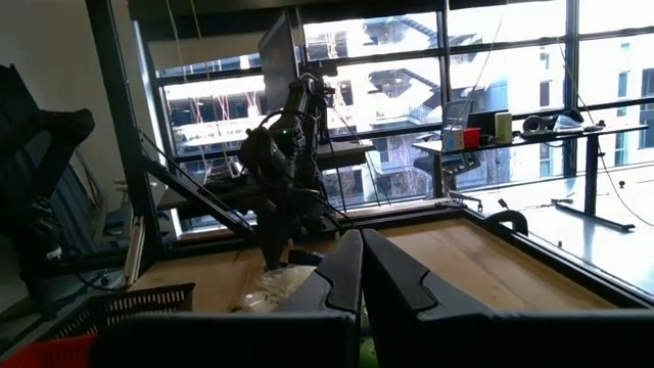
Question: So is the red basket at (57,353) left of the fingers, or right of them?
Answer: left

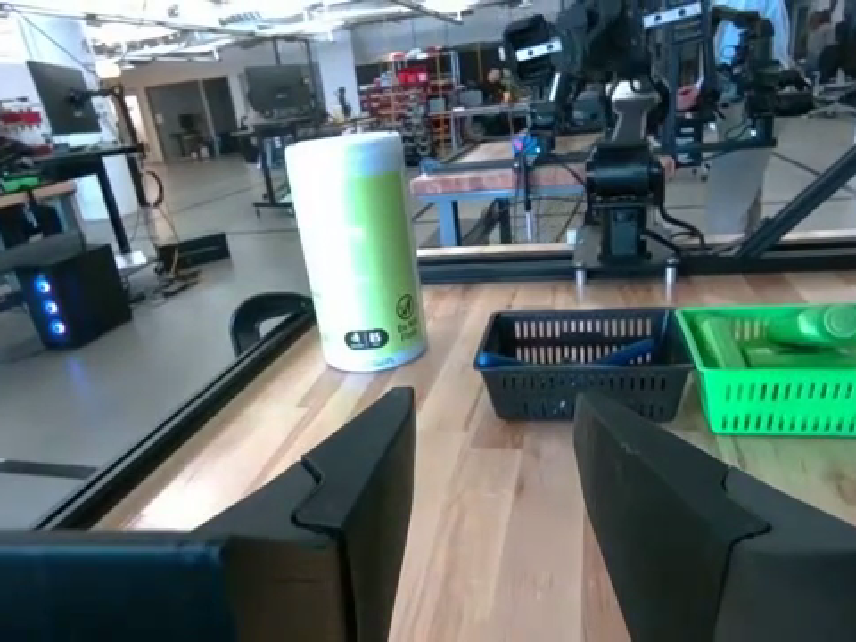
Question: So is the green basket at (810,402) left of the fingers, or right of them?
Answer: right

